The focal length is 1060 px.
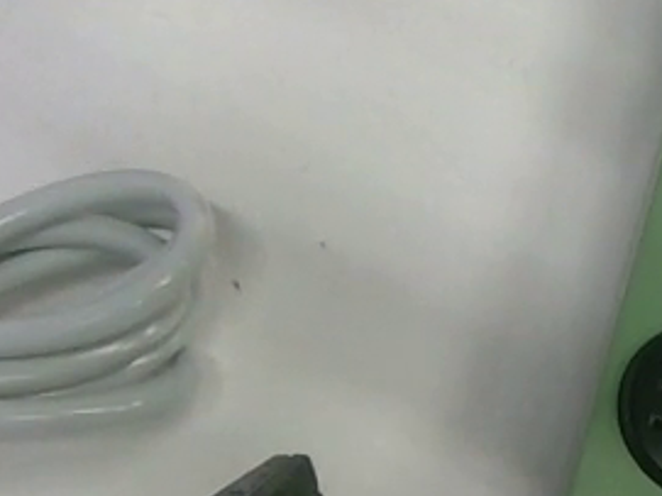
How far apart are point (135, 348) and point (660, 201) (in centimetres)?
10.7

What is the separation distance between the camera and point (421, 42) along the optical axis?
0.267 meters

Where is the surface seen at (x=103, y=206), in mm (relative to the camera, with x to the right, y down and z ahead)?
(-42, -7, 222)

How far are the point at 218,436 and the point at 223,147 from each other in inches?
2.71

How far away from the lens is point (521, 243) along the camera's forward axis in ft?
0.788

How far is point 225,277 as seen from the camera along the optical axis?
0.795 ft

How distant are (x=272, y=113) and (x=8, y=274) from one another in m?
0.070

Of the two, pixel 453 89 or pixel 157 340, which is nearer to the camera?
pixel 157 340

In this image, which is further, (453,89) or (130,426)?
(453,89)

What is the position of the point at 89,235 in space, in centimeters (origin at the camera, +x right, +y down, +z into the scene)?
(-4.6, -0.2, 22.5)

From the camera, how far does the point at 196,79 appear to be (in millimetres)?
266

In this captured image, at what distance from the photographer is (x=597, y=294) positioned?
0.233m

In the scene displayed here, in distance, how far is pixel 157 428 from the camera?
0.748 feet

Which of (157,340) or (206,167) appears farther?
(206,167)

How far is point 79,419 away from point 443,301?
79 mm

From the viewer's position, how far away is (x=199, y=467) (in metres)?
0.224

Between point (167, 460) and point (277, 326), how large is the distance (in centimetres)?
3.6

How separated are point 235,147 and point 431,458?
0.086 meters

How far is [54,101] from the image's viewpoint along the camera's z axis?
26.6cm

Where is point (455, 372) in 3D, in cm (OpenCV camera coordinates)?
(2.7, 2.7, 22.8)

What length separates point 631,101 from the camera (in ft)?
0.836
